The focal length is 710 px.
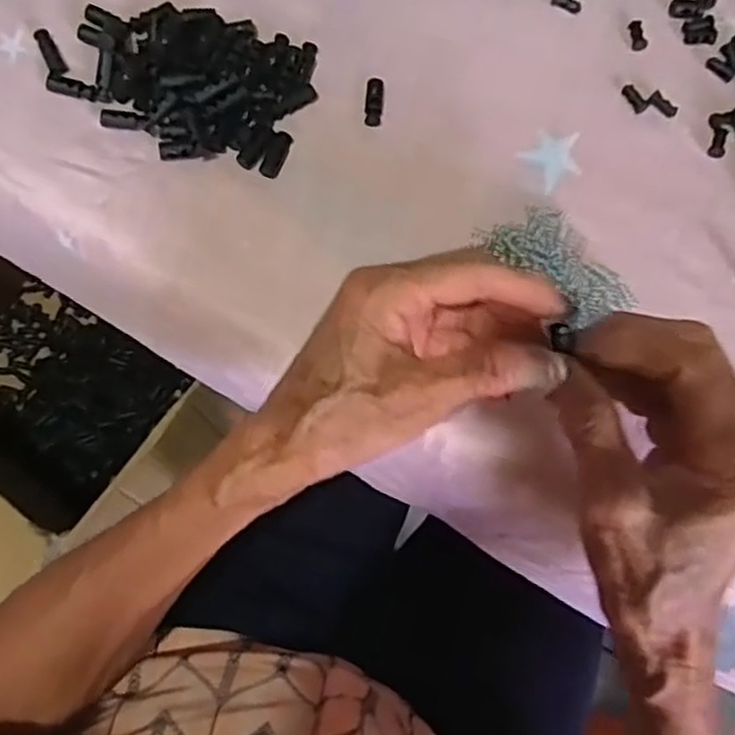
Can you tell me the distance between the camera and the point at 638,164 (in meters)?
0.392

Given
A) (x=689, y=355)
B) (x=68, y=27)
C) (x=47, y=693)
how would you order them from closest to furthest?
(x=689, y=355) → (x=47, y=693) → (x=68, y=27)

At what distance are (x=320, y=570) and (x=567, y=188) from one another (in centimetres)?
27.7

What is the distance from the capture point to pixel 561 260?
37.3cm

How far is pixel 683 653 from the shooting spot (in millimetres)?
283

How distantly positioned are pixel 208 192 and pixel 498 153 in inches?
6.13

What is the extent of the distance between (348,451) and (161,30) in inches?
9.67

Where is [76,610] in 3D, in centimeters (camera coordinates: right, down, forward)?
(-13.3, 10.9, 31.8)

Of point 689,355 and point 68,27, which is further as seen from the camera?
point 68,27

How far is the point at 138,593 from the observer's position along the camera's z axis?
31.7 centimetres

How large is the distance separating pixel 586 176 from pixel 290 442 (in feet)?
0.745

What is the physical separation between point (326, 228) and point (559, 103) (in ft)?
0.493

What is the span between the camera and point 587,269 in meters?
0.374

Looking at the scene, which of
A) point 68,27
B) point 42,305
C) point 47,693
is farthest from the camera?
point 42,305

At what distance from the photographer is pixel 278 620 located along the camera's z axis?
0.447 meters

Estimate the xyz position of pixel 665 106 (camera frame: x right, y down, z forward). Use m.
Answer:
(0.162, -0.145, 0.400)

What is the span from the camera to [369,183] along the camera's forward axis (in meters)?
0.367

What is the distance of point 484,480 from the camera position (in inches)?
14.16

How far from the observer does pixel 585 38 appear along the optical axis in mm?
403

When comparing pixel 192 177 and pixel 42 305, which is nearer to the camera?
pixel 192 177

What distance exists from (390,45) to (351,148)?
67mm

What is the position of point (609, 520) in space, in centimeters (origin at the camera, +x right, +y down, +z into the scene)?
(8.6, 5.4, 26.9)
